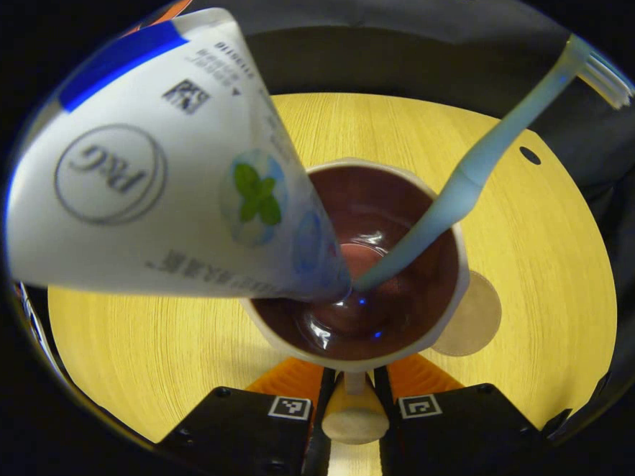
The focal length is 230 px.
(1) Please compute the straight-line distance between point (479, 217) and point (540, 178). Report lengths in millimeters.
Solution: Just about 218 mm.
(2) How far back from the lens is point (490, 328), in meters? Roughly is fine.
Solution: Approximately 0.17 m.
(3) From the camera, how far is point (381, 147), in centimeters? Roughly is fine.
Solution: It's about 27 cm away.
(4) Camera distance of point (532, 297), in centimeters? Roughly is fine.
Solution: Around 18 cm.
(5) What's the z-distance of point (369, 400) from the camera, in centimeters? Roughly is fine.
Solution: The depth is 7 cm.
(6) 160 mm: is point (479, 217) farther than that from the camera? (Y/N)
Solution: Y.
